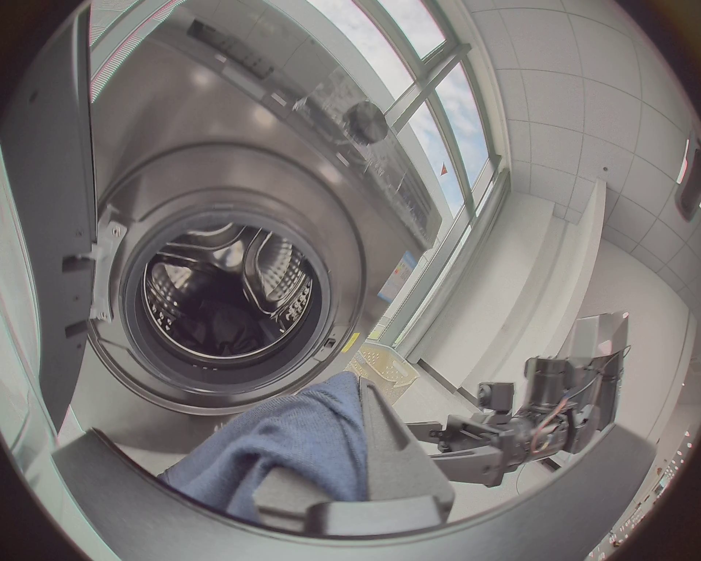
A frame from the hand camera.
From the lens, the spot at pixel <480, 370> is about 78.7 in away.
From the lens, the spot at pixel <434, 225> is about 15.5 in away.
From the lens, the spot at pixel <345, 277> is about 12.9 in away.
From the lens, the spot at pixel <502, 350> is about 74.8 in away.
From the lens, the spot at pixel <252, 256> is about 18.7 in away.
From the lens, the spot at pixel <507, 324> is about 76.1 in away.
